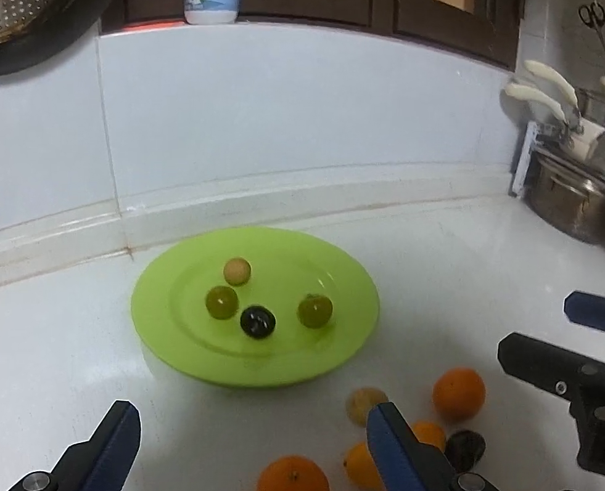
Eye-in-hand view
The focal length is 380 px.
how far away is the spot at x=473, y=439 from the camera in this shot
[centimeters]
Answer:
20.8
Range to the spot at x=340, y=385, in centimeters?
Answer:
27.1
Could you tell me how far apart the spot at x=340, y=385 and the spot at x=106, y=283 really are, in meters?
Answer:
0.257
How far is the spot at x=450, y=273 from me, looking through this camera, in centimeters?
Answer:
42.5
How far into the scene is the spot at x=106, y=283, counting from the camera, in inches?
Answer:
13.9
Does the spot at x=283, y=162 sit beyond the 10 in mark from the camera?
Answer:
Yep
